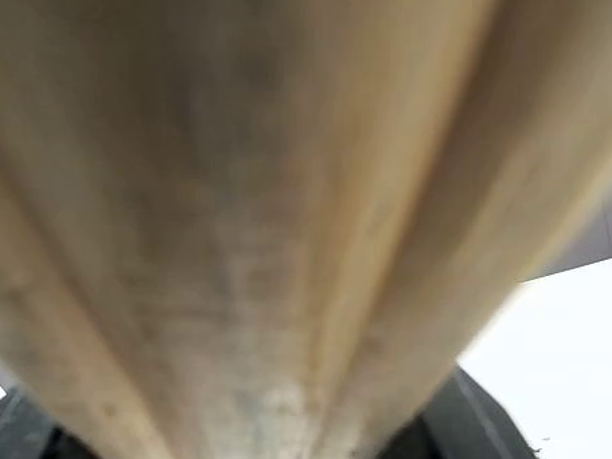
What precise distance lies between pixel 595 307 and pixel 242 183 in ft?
2.69

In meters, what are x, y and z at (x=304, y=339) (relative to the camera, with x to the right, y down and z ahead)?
(0.000, 0.012, 0.044)

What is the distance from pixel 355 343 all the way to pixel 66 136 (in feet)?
0.12

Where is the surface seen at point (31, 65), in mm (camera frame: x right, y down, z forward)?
(-24, -15, 35)

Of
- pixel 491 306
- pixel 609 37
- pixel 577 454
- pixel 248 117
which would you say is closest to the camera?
pixel 248 117

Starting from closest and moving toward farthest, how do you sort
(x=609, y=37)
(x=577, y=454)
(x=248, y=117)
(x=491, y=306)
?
1. (x=248, y=117)
2. (x=609, y=37)
3. (x=491, y=306)
4. (x=577, y=454)

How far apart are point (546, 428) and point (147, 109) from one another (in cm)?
55.3

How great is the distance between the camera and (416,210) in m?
0.04

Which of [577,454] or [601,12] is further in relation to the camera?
[577,454]

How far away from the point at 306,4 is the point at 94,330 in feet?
0.12

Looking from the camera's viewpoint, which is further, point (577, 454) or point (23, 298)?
point (577, 454)

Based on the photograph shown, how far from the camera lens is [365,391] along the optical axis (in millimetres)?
53

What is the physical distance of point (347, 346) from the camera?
0.05 metres

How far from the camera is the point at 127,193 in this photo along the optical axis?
37 mm

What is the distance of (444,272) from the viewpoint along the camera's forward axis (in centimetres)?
4.6

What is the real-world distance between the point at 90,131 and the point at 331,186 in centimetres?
2.3

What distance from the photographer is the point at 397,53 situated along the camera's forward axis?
39mm

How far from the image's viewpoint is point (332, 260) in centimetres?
4.2

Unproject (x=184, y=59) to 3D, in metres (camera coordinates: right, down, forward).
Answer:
(-0.010, -0.014, 0.035)

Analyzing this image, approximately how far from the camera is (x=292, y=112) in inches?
1.47

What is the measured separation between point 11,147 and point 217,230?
0.02 meters

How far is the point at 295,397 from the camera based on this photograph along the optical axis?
0.163 feet
